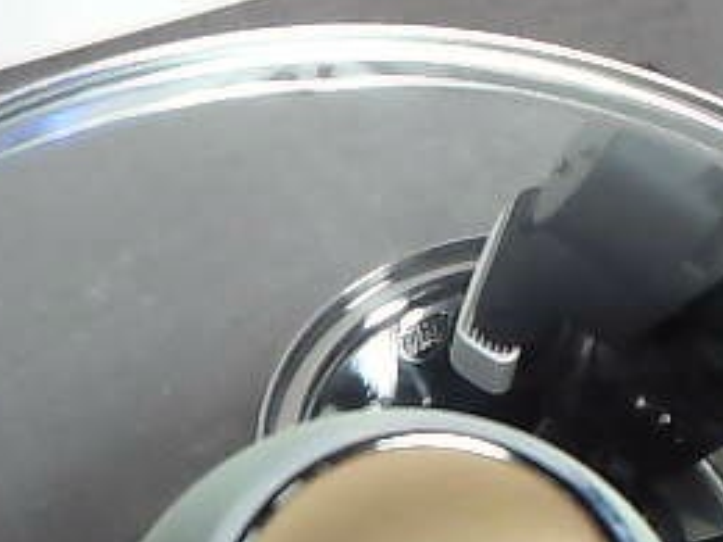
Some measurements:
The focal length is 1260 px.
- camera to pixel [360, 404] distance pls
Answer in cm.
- Around 43.0 centimeters
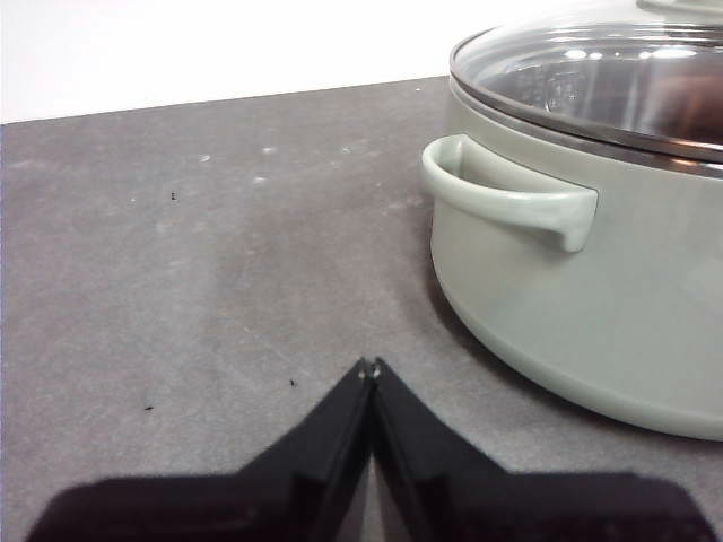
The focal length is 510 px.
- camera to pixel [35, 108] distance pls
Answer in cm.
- Around 62.0 centimeters
